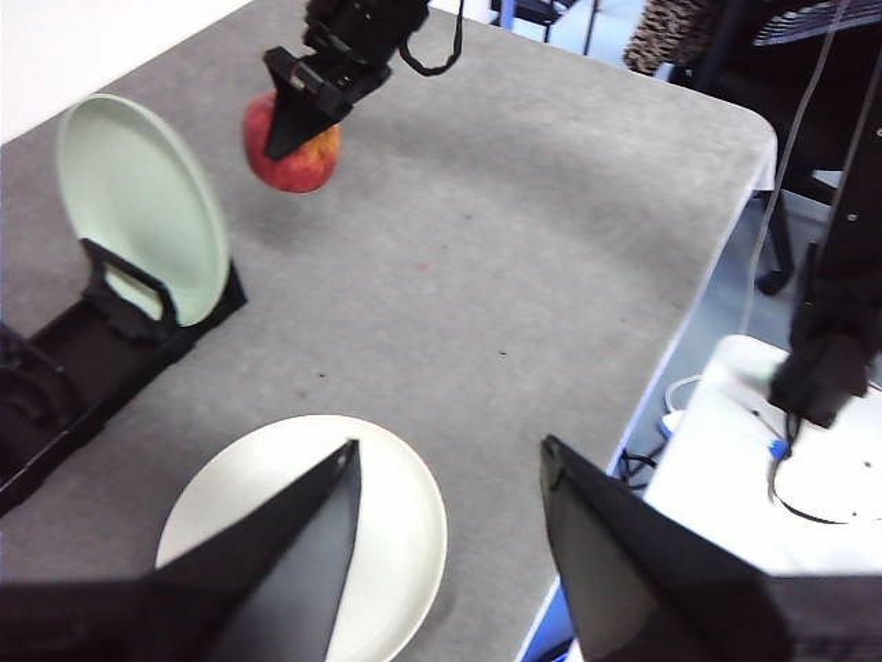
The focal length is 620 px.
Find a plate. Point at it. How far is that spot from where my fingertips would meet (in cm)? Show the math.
Where the fingertips would meet: at (450, 458), depth ≈ 13.3 cm
Plate: at (135, 192), depth ≈ 54.4 cm
Forward = object depth - fingertip depth = 54.4 - 13.3 = 41.1 cm
Right of the fingertips ≈ -27.2 cm
Down from the fingertips ≈ -14.8 cm
Total distance = √(forward² + right² + down²) = √(41.1² + (-27.2)² + (-14.8)²) = 51.5 cm
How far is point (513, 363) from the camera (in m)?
0.567
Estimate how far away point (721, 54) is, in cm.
125.4
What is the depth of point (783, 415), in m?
0.541
